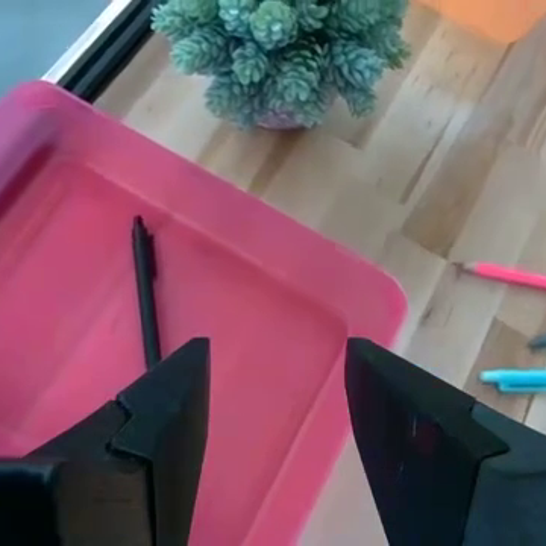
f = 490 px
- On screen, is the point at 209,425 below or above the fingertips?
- The point at 209,425 appears below the fingertips in the image.
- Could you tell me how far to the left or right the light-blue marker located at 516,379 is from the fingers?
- The horizontal offset in the image from the tool tip to the light-blue marker located at 516,379 is 166 mm right.
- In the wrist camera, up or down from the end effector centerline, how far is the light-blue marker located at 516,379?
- Looking through the wrist camera, the vertical separation between the gripper's forward line and the light-blue marker located at 516,379 is 114 mm down.
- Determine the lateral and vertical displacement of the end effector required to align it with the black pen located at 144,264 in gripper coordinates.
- The in-plane displacement from the gripper axis to the black pen located at 144,264 amounts to 73 mm left and 45 mm down.
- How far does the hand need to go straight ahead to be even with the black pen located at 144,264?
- The black pen located at 144,264 lies ahead of the gripper tips, along the gripper axis, by 205 mm.
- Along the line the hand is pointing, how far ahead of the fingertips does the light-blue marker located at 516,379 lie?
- The light-blue marker located at 516,379 lies ahead of the gripper tips, along the gripper axis, by 177 mm.
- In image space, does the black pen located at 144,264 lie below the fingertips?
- No.
